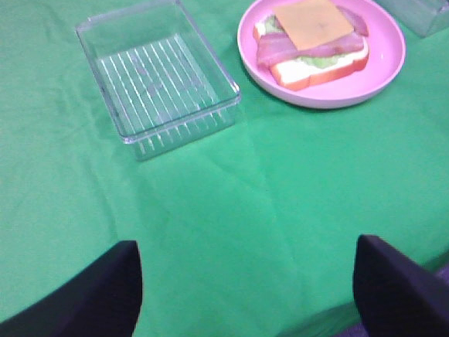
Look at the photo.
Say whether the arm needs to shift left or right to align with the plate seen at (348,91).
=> Right.
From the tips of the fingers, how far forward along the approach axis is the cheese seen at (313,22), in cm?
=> 42.6 cm.
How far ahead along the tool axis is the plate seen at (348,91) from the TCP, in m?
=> 0.371 m.
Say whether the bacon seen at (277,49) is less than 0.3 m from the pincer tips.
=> No.
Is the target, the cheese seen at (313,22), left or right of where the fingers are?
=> Right.
